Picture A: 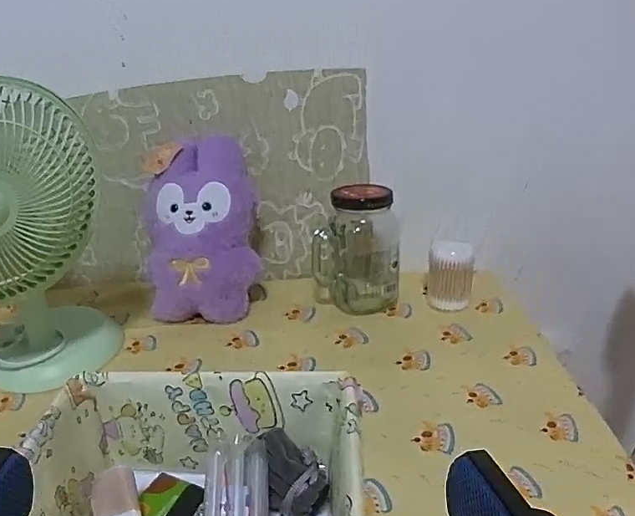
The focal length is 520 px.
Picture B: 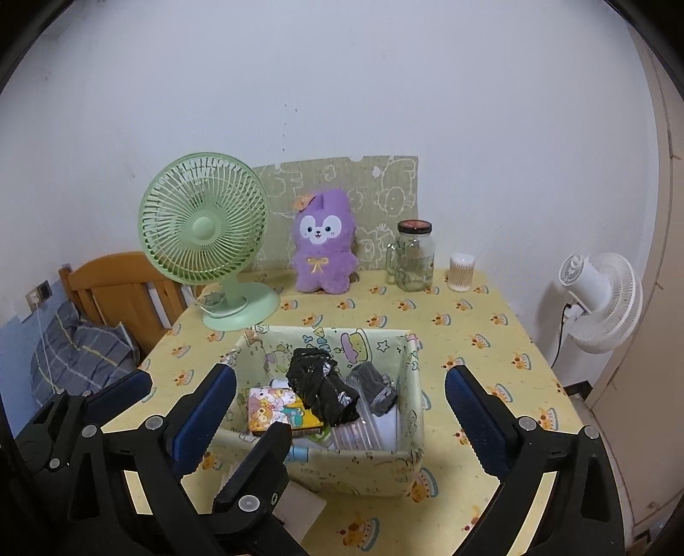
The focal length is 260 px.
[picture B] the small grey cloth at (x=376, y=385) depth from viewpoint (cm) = 27.0
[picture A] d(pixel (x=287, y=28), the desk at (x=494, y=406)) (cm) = 48.4
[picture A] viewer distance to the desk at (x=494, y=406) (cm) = 43.1
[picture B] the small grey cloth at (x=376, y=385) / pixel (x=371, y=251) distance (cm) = 41.7
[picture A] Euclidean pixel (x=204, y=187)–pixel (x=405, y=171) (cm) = 26.4
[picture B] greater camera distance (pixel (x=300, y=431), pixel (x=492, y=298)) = pixel (x=492, y=298)
